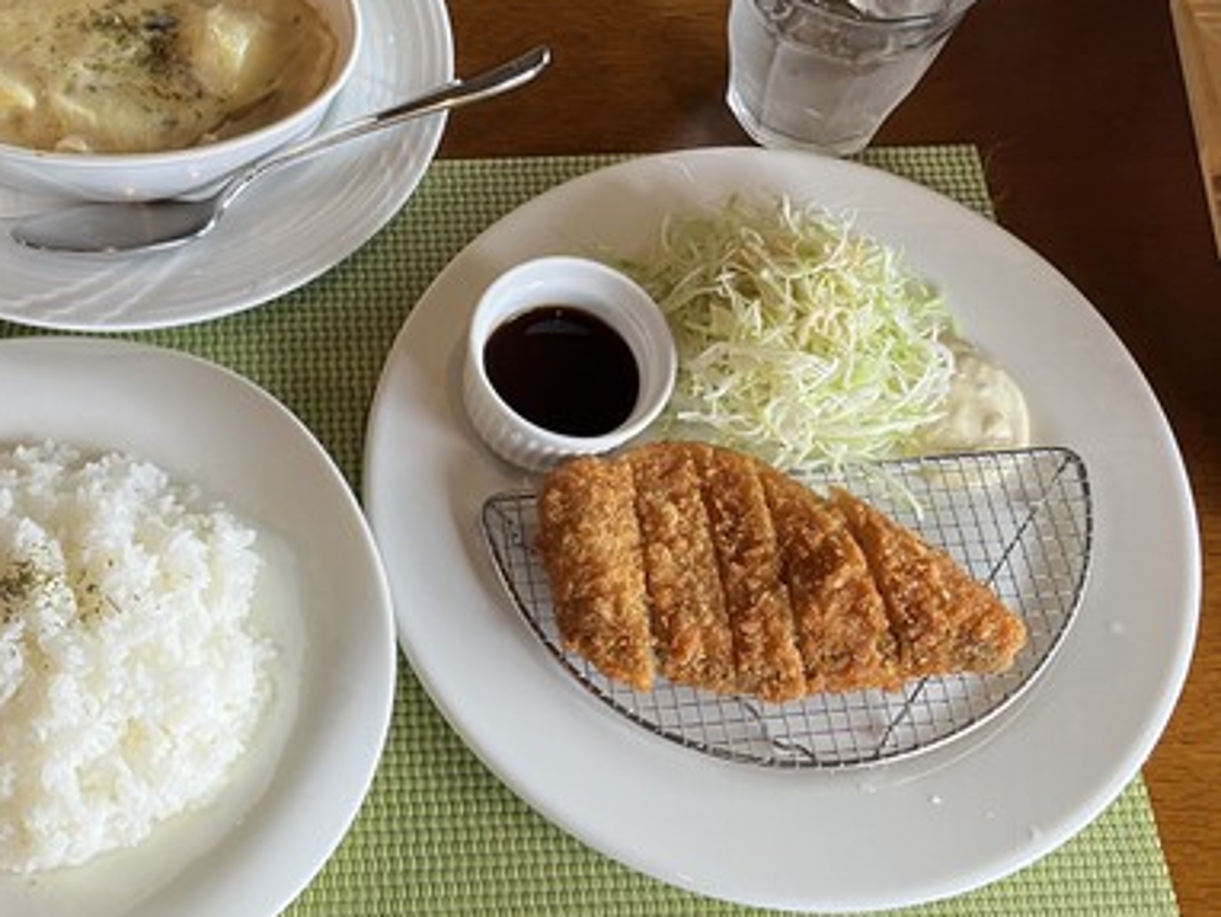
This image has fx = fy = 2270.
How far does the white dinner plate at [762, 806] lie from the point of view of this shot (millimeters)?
732 mm
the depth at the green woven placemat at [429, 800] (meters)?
0.745 m
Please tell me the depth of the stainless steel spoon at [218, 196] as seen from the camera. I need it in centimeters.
81.5 cm
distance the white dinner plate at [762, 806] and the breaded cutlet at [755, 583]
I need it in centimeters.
7.5 cm
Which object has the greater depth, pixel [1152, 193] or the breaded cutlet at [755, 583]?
Pixel [1152, 193]
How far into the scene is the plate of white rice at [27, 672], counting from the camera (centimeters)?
72.0 cm
